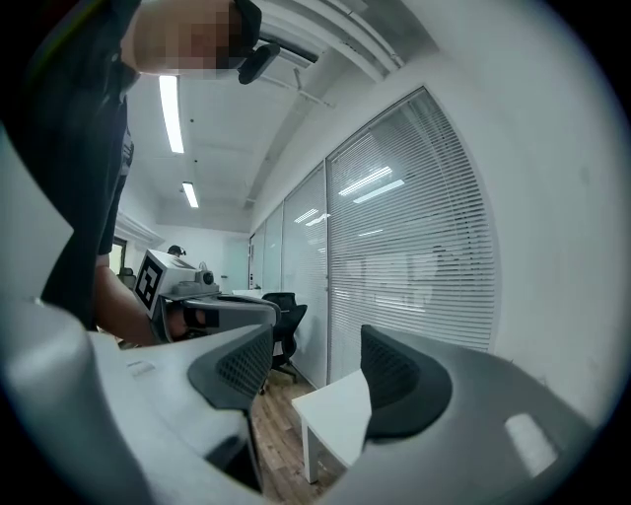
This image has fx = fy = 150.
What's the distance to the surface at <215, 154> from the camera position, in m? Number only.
2.30
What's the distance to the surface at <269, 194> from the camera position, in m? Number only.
3.04
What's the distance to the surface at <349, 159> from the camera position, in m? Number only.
1.19
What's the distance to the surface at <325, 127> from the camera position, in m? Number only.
1.46
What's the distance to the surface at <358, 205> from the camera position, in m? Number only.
1.09
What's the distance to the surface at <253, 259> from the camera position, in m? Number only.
4.12
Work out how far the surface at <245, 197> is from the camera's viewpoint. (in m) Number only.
4.06
